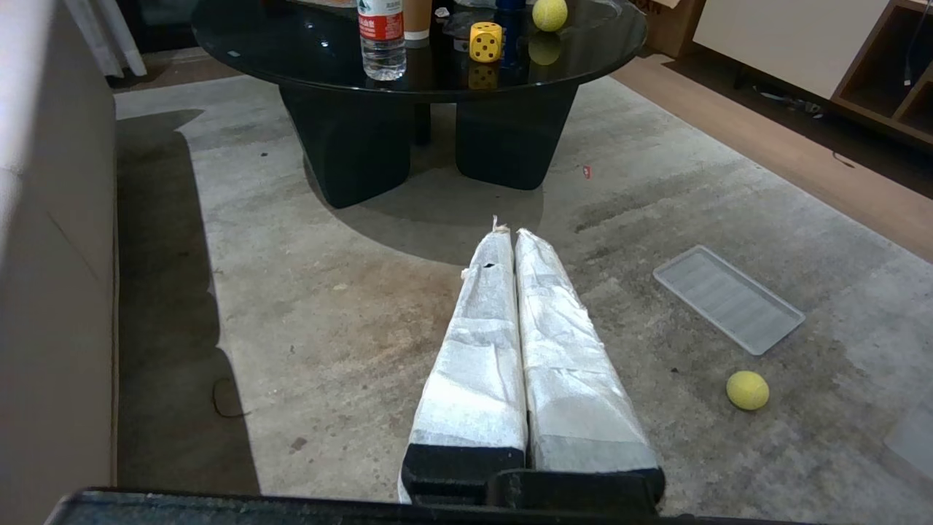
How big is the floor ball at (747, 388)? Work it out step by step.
True span ~ 6.8 cm
Edges: (747, 370), (747, 410)
Apparent span = 410 - 370 = 40 px
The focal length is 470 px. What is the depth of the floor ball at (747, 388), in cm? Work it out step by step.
Depth = focal length * true span / apparent span = 470 * 6.8 / 40 = 79.9 cm
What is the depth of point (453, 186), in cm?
126.7
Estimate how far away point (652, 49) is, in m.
2.069
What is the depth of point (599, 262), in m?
1.082
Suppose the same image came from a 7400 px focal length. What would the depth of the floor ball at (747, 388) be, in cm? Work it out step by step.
Depth = focal length * true span / apparent span = 7400 * 6.8 / 40 = 1258.0 cm
